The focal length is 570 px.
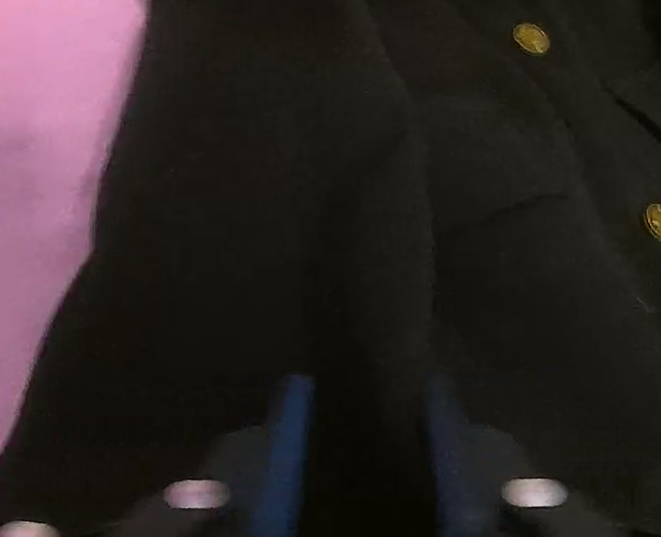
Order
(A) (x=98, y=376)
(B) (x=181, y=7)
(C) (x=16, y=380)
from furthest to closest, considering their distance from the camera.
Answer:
(B) (x=181, y=7)
(C) (x=16, y=380)
(A) (x=98, y=376)

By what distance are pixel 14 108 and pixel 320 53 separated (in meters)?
0.139

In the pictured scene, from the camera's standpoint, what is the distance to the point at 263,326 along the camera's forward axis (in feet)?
0.442

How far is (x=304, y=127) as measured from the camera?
0.524 feet

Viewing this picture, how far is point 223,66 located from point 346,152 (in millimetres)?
51

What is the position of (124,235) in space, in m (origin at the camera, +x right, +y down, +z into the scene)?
(-0.054, -0.008, 0.144)

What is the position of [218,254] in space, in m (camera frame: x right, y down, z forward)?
(-0.028, -0.003, 0.143)

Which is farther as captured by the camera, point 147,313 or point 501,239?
point 501,239

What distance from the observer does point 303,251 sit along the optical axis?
5.66 inches

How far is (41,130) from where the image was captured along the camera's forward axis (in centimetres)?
20.8

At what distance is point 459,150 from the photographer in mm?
170

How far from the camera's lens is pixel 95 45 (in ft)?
0.773

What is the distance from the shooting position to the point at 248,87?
16.5cm

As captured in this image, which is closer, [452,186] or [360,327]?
[360,327]

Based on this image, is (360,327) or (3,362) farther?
(3,362)

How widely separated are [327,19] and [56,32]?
0.151 metres

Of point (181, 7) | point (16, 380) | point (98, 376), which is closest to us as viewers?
point (98, 376)

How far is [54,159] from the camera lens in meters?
0.203

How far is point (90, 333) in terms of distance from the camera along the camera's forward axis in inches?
5.21

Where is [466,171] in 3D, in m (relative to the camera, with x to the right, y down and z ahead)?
(0.041, -0.029, 0.167)

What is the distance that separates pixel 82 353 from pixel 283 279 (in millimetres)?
53

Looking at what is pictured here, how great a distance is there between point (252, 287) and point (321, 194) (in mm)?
31

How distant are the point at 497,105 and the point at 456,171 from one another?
34mm
